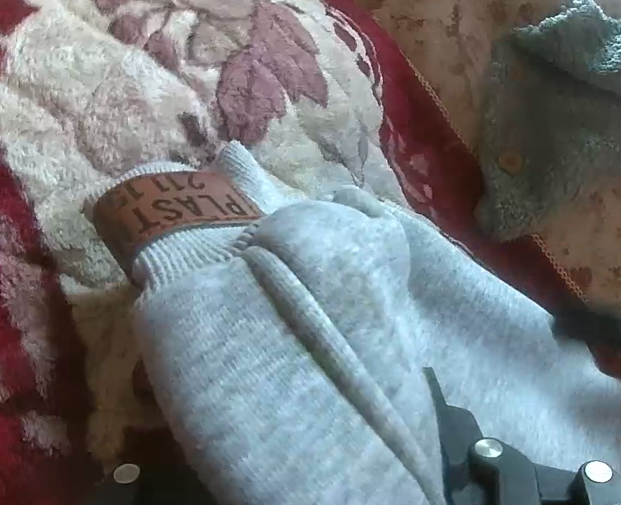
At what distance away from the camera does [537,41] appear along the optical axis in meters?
0.337

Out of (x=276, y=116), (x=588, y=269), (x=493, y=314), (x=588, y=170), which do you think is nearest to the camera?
(x=493, y=314)

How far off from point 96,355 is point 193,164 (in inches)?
3.86

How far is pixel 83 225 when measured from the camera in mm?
123

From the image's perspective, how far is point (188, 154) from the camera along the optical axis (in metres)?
0.164

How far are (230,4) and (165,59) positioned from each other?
7.7cm

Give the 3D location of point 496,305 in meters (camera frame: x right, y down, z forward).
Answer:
(0.079, 0.022, 0.143)

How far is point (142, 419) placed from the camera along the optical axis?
0.101 metres

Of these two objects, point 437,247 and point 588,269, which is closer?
point 437,247

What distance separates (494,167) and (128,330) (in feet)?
1.244

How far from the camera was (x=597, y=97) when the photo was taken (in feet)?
1.060

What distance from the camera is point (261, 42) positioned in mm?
202

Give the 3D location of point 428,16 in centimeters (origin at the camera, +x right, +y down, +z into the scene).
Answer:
(14.5, -32.3, 40.5)

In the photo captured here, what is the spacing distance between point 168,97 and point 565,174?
0.385m

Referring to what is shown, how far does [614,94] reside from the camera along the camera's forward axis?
313mm

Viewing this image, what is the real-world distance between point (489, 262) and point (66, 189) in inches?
14.48

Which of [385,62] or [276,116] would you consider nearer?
[276,116]

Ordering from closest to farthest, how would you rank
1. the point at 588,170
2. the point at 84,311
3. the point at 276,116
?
the point at 84,311
the point at 276,116
the point at 588,170

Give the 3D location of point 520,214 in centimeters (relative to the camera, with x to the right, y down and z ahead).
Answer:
(22.1, -4.4, 34.6)

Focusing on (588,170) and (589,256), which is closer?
(588,170)

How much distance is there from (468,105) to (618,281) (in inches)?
11.43

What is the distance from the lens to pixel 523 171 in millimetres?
352

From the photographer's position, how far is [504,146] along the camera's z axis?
0.361m
